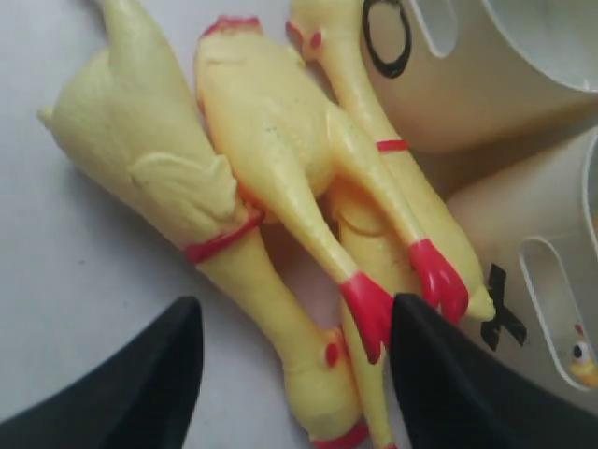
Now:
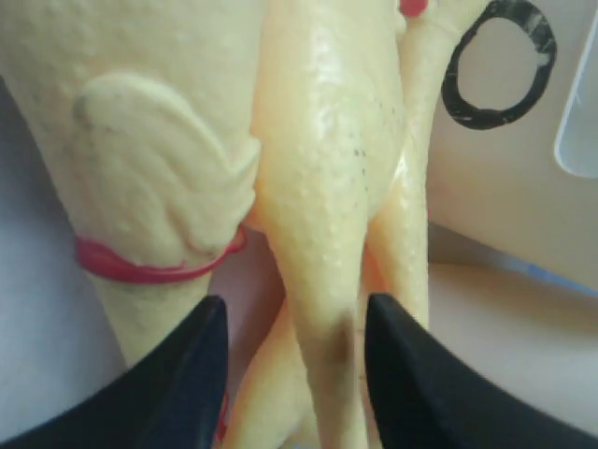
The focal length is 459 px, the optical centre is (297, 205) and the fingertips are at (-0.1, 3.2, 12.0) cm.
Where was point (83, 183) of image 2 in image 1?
[160, 216]
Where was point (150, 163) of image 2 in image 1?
[171, 186]
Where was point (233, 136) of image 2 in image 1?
[202, 157]
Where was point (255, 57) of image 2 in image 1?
[192, 120]
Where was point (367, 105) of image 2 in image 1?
[270, 106]
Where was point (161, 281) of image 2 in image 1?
[220, 247]
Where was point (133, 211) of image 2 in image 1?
[182, 215]
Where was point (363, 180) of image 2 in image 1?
[280, 140]
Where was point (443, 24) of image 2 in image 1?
[339, 35]
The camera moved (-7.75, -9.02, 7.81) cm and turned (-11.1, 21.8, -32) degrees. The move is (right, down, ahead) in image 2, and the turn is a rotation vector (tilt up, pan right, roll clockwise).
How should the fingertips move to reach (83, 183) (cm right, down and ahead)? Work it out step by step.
In image 1: (160, 216)
Lens distortion: small
Without the rotation = (160, 216) rotated by (11.1, -21.8, 32) degrees = (-17, -28)
Parallax in y = -28 − 183 = -211 px
Pixels from centre = -28 − 205 = -233 px
Depth = (focal length × move down − pixels from centre × move ahead) ÷ parallax = (459 × (-9.02) − (-233) × 7.81) ÷ (-211) = (-4140.18 − (-1819.73)) ÷ (-211) = -2320.45 ÷ (-211) = 11.0 cm
Right of the camera = (x − centre x) × depth ÷ focal length = (83 − 297) × 11.0 ÷ 459 = -5.1 cm
Down from the camera = (y − centre y) × depth ÷ focal length = (183 − 205) × 11.0 ÷ 459 = -0.5 cm
From the fingertips = (right, down, depth) − fingertips = (-5.1, -0.5, 11.0) − (-0.1, 3.2, 12.0) = (-5.0, -3.7, -1.0) cm
Would the fingertips close on that exact spot? no
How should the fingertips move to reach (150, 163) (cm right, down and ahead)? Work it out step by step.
In image 1: (171, 186)
Lens distortion: small
Without the rotation = (171, 186) rotated by (11.1, -21.8, 32) degrees = (16, -51)
Parallax in y = -51 − 163 = -214 px
Pixels from centre = -51 − 205 = -256 px
Depth = (focal length × move down − pixels from centre × move ahead) ÷ parallax = (459 × (-9.02) − (-256) × 7.81) ÷ (-214) = (-4140.18 − (-1999.36)) ÷ (-214) = -2140.82 ÷ (-214) = 10.0 cm
Right of the camera = (x − centre x) × depth ÷ focal length = (150 − 297) × 10.0 ÷ 459 = -3.2 cm
Down from the camera = (y − centre y) × depth ÷ focal length = (163 − 205) × 10.0 ÷ 459 = -0.9 cm
From the fingertips = (right, down, depth) − fingertips = (-3.2, -0.9, 10.0) − (-0.1, 3.2, 12.0) = (-3.1, -4.1, -2.0) cm
Would the fingertips close on that exact spot? no
